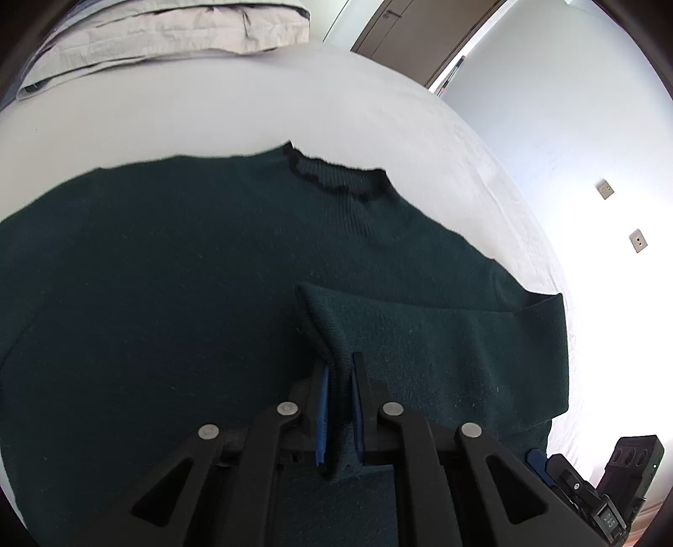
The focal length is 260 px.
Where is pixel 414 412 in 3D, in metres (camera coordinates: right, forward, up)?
(0.025, 0.074, -0.039)

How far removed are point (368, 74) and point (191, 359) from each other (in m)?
0.828

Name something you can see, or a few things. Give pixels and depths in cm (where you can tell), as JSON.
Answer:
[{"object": "brown door", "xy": [421, 25]}, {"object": "dark green sweater", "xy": [168, 295], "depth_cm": 11.5}]

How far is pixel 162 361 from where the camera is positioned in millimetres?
101

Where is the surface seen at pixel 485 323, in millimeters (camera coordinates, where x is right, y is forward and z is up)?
(137, 209, -29)

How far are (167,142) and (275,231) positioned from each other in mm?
152

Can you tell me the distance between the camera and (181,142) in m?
0.179

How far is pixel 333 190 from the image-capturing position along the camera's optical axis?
0.209 metres

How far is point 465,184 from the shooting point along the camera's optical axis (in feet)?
1.280

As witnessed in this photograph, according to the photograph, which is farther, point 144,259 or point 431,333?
point 431,333

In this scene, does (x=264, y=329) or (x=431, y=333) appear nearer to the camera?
(x=264, y=329)

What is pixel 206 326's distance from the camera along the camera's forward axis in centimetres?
11.9

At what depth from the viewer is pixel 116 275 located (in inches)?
4.05

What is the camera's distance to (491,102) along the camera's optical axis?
1.392 m

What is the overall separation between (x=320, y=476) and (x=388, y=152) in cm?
36.4

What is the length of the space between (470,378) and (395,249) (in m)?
0.121

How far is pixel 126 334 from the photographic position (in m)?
0.096

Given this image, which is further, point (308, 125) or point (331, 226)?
point (308, 125)
